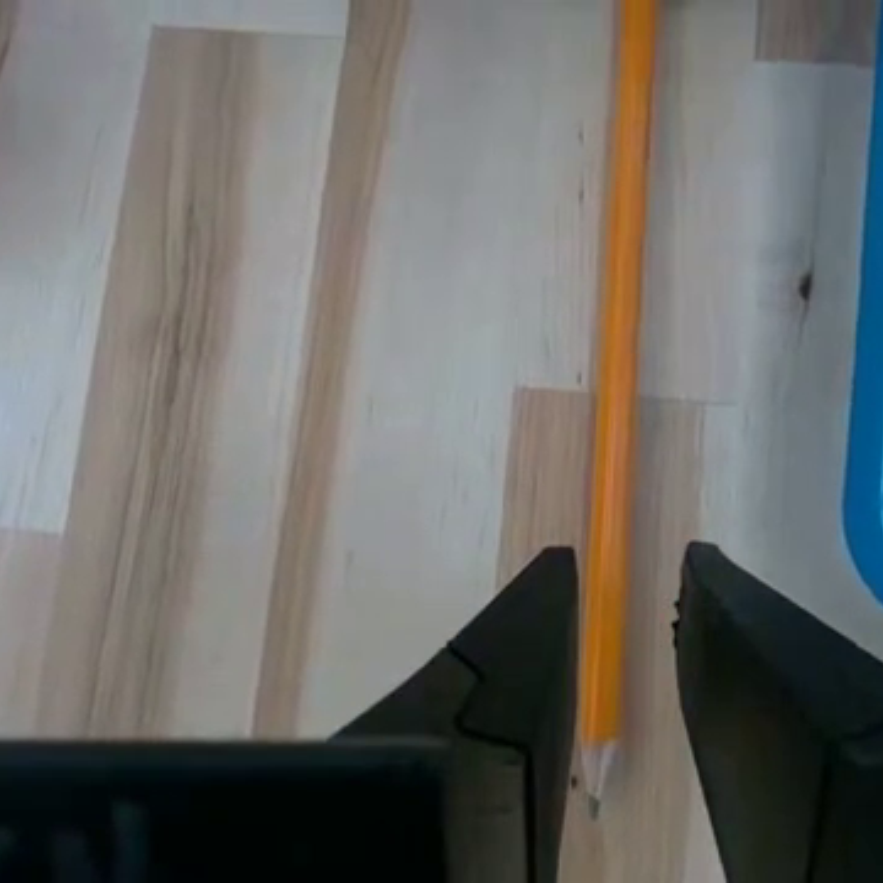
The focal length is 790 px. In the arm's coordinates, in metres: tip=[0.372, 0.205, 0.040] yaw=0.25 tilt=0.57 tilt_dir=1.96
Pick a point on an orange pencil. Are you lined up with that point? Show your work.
Orange pencil: pixel (599, 575)
Where the gripper would land: (629, 583)
Offset right in the image ≈ -0.005 m
Offset up in the image ≈ 0.001 m
Image right, in the arm's axes = (cos(yaw), sin(yaw)) = (cos(0.25), sin(0.25)) = (0.969, 0.247)
Image up, in the arm's axes = (-sin(yaw), cos(yaw)) = (-0.247, 0.969)
Move = offset right × image right + offset up × image up = -0.005 × (0.969, 0.247) + 0.001 × (-0.247, 0.969) = (-0.005, 0.000) m
Target = tip + move = (0.372, 0.205) + (-0.005, 0.000) = (0.367, 0.205) m
Length of the move = √((-0.005)² + 0.000²) = 0.005 m
Lined up (within 0.02 m)? 0.005 < 0.02, so yes
